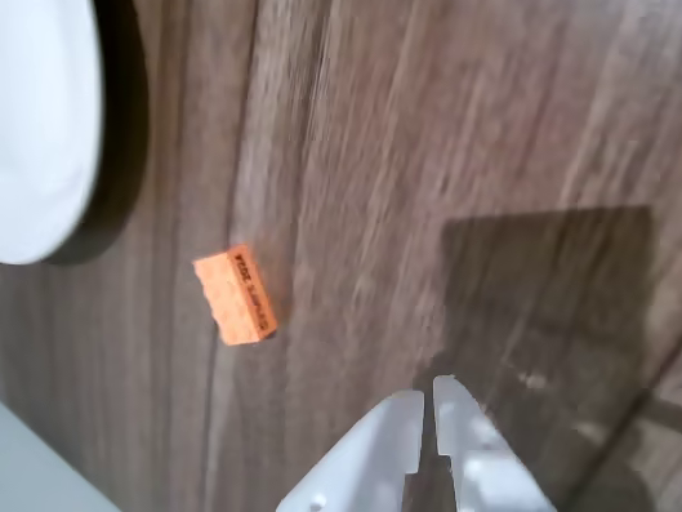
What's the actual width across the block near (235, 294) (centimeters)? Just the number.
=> 2.2
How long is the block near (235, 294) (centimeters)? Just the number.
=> 3.5
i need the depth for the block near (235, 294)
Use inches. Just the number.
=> 6.5
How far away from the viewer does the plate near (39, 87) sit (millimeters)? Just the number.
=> 197
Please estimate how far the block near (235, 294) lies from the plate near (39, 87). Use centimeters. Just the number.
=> 13.4
